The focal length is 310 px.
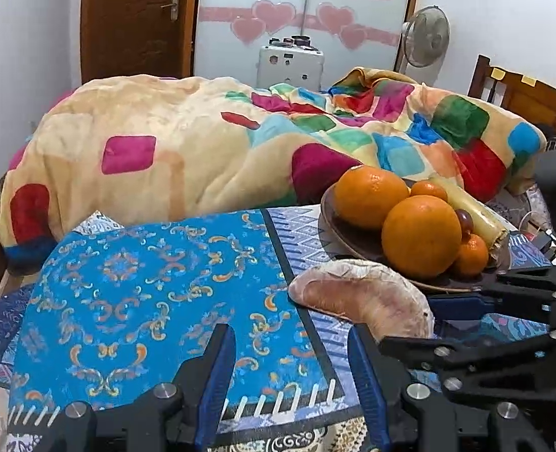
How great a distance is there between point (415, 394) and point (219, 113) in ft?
2.00

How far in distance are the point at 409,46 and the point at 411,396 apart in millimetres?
1890

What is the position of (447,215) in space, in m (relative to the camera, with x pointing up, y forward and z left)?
(0.009, 0.201, -0.122)

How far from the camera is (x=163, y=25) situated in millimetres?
1958

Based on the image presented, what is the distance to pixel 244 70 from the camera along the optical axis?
1845 mm

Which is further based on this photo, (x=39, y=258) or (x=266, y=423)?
(x=39, y=258)

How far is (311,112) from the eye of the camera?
90.1 centimetres

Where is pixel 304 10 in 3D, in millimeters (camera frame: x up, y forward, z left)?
(1414, 1676, -153)

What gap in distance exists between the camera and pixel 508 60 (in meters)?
1.13

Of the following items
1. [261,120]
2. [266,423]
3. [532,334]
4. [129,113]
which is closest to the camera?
[266,423]

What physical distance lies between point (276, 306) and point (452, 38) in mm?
2111

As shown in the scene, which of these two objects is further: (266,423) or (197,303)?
(197,303)

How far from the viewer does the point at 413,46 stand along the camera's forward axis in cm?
145.2

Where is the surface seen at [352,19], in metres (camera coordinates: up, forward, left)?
(1.434, 1.753, -0.484)

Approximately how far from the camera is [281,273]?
233 mm

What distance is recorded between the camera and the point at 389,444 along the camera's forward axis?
0.185ft

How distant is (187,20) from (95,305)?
192.5 centimetres

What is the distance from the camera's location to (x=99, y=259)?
0.740ft

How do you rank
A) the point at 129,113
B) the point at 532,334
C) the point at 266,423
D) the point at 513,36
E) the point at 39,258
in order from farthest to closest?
the point at 513,36 → the point at 129,113 → the point at 39,258 → the point at 532,334 → the point at 266,423

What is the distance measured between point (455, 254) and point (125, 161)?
46.5 cm

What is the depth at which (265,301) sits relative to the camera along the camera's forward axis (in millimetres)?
207

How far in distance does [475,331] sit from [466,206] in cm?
11.6

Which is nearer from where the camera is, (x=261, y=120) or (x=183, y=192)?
(x=183, y=192)
